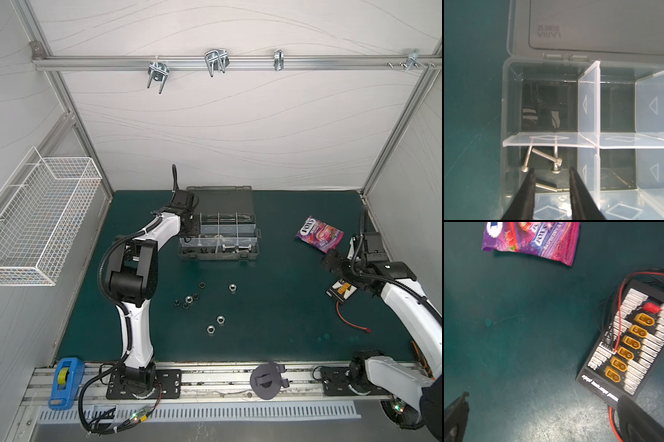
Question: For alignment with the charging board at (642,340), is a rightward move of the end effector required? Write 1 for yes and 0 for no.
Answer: 1

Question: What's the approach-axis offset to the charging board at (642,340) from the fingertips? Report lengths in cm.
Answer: 8.4

